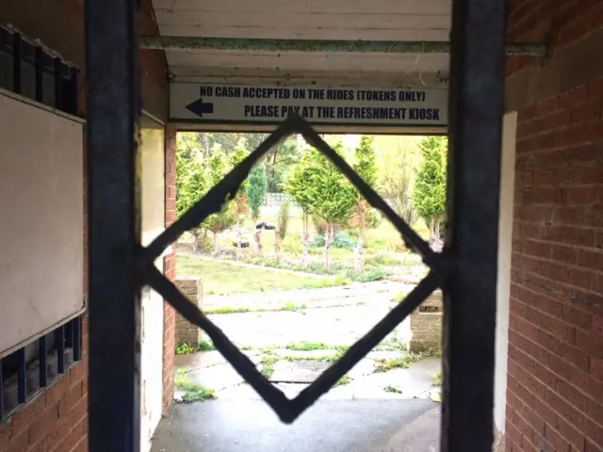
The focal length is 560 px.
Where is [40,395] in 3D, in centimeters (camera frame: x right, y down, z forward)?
(-115, 74, 246)

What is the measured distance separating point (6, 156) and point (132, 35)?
1.39 meters

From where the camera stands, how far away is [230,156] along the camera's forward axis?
17.6m

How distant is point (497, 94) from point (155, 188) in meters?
4.05

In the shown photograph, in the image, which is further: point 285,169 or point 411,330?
point 285,169

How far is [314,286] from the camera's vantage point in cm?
1482

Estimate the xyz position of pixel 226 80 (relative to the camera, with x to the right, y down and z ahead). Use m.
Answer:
(-0.64, -1.24, 4.78)

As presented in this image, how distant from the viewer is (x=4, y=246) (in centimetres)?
203

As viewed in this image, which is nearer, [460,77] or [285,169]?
[460,77]

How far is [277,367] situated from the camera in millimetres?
7250

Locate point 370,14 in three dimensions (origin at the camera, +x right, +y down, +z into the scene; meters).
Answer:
(0.52, -1.60, 4.24)

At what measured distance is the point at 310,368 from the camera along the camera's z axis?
7223 mm

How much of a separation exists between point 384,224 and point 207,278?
7.09 metres

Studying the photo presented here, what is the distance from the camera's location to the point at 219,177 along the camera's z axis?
16203mm

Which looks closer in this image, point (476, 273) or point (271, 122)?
point (476, 273)

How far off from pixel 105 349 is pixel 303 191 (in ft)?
50.0

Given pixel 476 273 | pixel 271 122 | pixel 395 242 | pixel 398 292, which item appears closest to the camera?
pixel 476 273

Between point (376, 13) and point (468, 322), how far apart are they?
3786 millimetres

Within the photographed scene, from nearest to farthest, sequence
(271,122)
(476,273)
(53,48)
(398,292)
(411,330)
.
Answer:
1. (476,273)
2. (53,48)
3. (271,122)
4. (411,330)
5. (398,292)

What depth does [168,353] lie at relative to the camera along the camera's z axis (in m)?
5.39

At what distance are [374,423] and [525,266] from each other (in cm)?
269

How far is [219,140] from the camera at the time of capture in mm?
25922

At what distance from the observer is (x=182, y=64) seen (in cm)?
474
